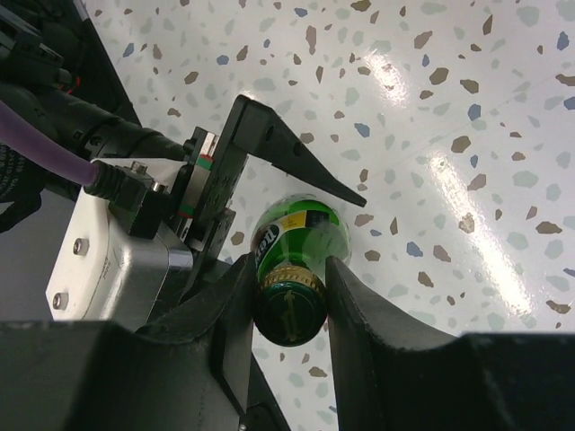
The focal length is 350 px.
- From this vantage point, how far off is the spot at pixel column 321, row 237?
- Around 7.3 in.
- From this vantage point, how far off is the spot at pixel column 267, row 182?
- Around 15.9 in.
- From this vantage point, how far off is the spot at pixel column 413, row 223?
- Around 14.1 in.
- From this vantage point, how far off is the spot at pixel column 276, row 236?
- Around 7.1 in.
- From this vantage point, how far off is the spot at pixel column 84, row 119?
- Around 7.5 in.
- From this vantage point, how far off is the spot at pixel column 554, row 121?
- Around 12.6 in.
